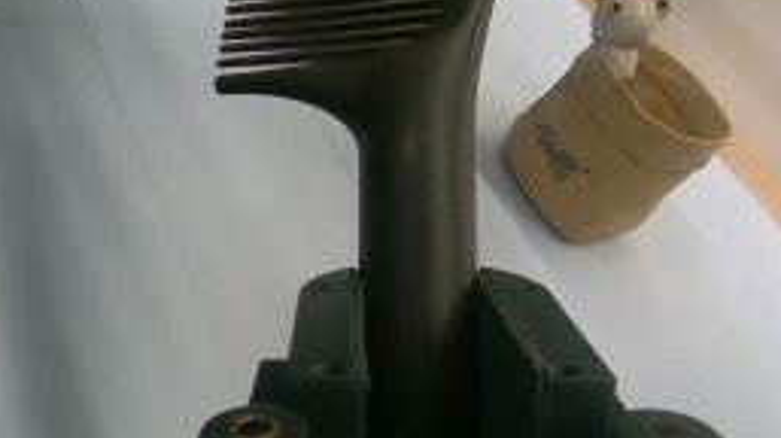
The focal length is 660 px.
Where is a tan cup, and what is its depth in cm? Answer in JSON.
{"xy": [612, 138], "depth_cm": 29.6}
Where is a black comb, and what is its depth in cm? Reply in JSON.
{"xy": [360, 4], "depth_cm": 9.8}
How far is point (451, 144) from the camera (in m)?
0.094
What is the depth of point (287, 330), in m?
0.247
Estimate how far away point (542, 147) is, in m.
0.326
